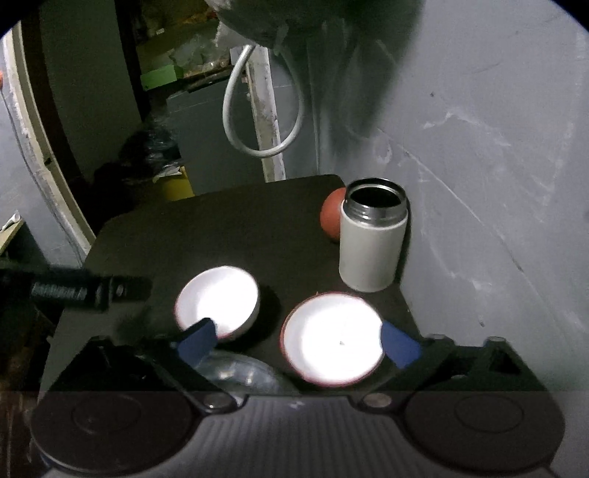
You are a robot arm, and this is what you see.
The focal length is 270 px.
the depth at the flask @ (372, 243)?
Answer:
around 24.6 centimetres
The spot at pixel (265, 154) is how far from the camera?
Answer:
around 59.5 centimetres
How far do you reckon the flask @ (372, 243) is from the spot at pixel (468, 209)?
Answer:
around 10.3 centimetres
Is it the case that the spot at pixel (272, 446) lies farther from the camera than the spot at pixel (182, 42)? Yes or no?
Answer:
no
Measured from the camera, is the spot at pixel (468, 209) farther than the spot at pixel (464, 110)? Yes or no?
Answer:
yes
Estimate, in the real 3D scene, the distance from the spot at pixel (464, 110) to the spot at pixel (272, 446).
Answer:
around 19.1 centimetres
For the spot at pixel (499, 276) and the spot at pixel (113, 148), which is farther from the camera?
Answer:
the spot at pixel (113, 148)
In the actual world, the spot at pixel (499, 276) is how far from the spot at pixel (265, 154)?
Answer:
around 55.8 centimetres
